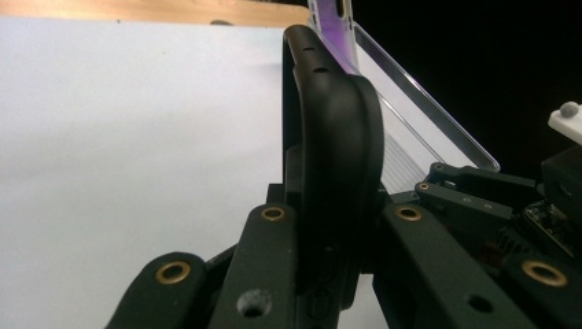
<question>Estimate how far from the lens the surface at (159, 33) is. Give it in inches.</question>
<answer>12.6</answer>
<question>I need the actual distance from the surface at (240, 272) to the surface at (95, 315), not the on-screen one. Give it in inches.</question>
<answer>5.9</answer>
<question>Which one is farther, camera-wise: the surface at (143, 23) or the surface at (334, 106)?</question>
<answer>surface at (143, 23)</answer>
<question>What's the distance to the surface at (210, 165) from the camera position in inches?</question>
<answer>9.8</answer>
